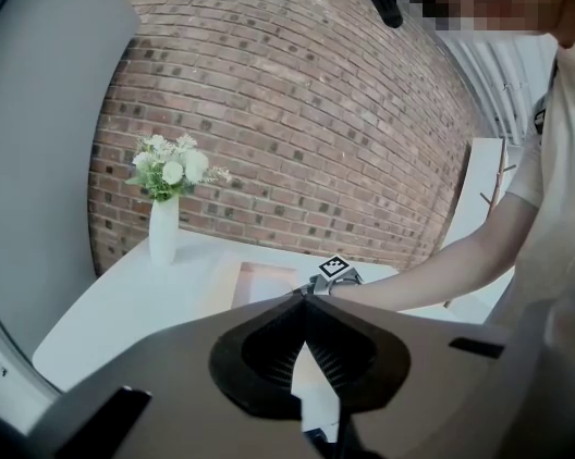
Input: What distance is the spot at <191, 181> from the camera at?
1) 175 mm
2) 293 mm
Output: 2
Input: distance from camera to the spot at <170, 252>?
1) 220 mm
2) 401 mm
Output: 2
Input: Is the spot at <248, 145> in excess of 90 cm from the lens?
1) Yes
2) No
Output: 2
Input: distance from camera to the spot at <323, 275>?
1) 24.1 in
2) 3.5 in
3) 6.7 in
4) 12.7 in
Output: 4
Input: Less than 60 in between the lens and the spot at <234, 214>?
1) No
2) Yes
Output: 2
